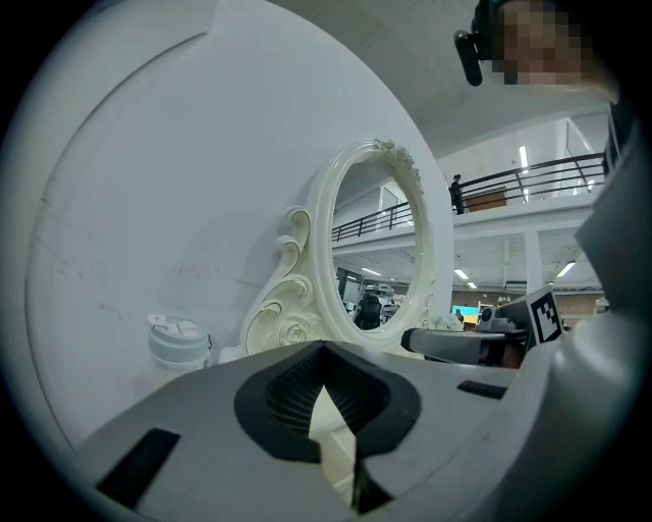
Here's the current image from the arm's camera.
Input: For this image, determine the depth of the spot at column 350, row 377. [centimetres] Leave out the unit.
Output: 6.9
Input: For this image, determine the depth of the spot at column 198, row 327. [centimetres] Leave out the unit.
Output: 17.9
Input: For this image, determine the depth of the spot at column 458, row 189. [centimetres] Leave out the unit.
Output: 282.1
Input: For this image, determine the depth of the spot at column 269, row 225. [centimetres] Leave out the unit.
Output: 31.4
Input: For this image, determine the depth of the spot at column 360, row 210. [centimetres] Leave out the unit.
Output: 44.8
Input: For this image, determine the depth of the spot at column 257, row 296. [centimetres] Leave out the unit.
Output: 29.3
